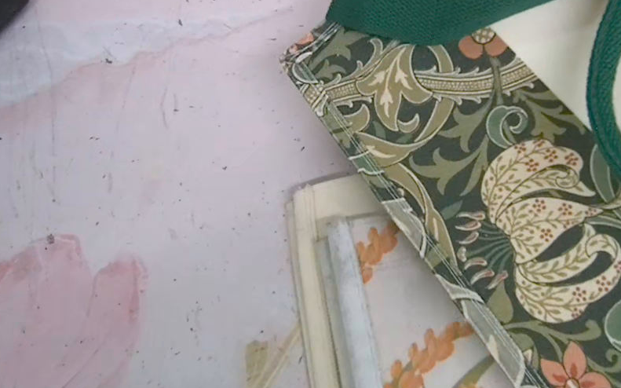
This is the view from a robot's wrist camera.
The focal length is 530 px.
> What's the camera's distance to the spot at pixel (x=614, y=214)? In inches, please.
It's 9.1in away.
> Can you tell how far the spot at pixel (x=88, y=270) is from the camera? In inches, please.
Roughly 13.2in.
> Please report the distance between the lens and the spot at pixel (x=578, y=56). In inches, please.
10.2in from the camera.
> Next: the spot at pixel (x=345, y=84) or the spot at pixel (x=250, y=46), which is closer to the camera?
The nearer one is the spot at pixel (x=345, y=84).
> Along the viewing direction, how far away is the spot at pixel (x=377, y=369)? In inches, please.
Estimated at 10.4in.
